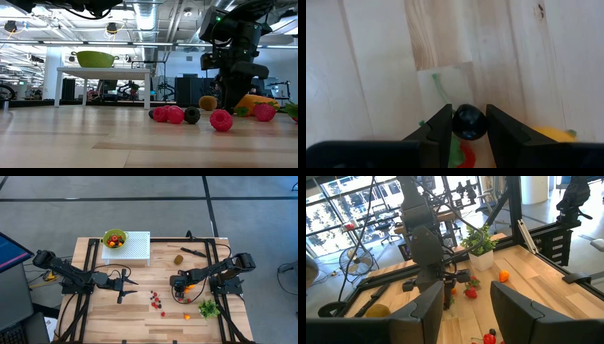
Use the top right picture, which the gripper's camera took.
<question>Depth of the small round dark berry near (468, 122) from the viewer? I need it in inches.</question>
<answer>3.8 inches</answer>
